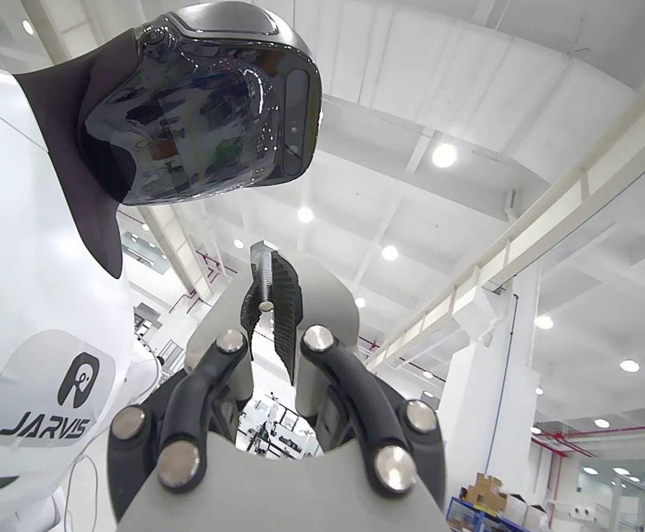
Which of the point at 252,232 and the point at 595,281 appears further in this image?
the point at 252,232

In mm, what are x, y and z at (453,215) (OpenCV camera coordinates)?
(2013, -800, 4727)

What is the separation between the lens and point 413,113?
12.842 ft

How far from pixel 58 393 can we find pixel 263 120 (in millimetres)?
258

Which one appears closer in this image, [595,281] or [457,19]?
[457,19]

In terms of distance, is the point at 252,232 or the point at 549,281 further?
the point at 252,232

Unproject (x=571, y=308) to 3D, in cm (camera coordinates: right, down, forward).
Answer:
(403.3, 69.7, 488.7)

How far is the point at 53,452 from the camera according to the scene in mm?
148

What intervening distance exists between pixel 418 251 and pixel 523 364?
2.454 m

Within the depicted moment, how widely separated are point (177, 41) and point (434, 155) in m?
4.798

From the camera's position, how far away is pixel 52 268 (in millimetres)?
142

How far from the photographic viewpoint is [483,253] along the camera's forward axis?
478.5cm

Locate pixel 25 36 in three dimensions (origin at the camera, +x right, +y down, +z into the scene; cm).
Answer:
(-443.4, -348.5, 352.8)

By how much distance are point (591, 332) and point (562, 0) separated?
494.5 centimetres

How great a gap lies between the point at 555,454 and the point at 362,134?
9404mm

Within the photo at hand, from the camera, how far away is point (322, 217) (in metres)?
5.887

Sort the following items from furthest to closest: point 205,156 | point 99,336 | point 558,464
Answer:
point 558,464, point 205,156, point 99,336

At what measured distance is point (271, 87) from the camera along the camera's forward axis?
249 mm

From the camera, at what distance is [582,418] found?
680.2 cm

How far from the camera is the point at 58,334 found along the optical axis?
140 mm

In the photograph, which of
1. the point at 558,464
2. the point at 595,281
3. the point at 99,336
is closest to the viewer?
the point at 99,336

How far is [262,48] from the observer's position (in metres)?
0.226

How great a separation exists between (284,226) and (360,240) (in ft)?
5.800
